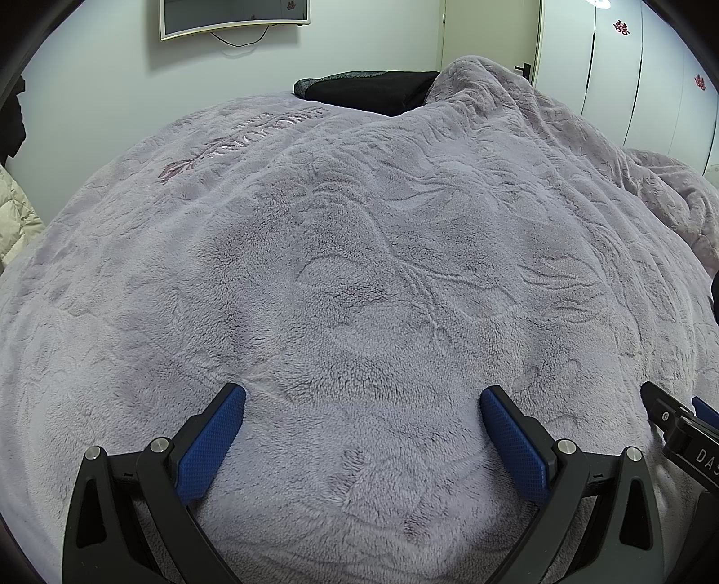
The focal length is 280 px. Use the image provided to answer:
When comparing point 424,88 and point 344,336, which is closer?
point 344,336

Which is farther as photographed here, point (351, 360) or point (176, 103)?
point (176, 103)

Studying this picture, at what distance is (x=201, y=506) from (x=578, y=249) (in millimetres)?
189

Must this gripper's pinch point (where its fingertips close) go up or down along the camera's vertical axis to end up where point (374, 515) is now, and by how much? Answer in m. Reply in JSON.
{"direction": "down", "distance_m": 0.025}

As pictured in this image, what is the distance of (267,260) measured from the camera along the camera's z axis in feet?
0.35

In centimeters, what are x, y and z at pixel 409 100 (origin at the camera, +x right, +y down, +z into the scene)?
(7.3, -28.1, 29.8)

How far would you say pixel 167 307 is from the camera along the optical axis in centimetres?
9.1

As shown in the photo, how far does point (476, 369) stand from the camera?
0.09 meters

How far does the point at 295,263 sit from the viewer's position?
105mm

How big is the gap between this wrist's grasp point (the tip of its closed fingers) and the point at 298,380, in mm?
50

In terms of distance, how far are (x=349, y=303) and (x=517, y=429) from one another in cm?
7.0

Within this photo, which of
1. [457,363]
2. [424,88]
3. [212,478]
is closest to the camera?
[212,478]

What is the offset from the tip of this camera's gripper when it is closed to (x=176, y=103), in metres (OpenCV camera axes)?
(-0.464, -0.553, 0.318)

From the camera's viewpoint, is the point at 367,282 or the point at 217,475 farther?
the point at 367,282

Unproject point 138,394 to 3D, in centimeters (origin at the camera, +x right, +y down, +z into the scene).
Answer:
(-8.0, 3.3, 7.4)

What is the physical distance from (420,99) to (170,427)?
0.44 metres

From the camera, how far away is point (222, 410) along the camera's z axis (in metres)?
0.07

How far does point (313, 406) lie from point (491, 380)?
0.06m

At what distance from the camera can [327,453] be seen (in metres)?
0.07

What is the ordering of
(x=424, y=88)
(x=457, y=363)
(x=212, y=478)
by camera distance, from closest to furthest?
1. (x=212, y=478)
2. (x=457, y=363)
3. (x=424, y=88)

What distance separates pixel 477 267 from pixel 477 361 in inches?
1.46

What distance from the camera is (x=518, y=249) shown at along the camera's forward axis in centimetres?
10.3

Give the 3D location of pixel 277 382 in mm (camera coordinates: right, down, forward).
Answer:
(-26, 26, 85)

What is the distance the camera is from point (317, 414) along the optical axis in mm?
80

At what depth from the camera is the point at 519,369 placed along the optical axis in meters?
0.08

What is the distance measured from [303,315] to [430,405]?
2.08 inches

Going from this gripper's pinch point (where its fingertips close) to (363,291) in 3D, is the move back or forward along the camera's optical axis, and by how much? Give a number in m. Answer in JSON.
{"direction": "back", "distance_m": 0.031}
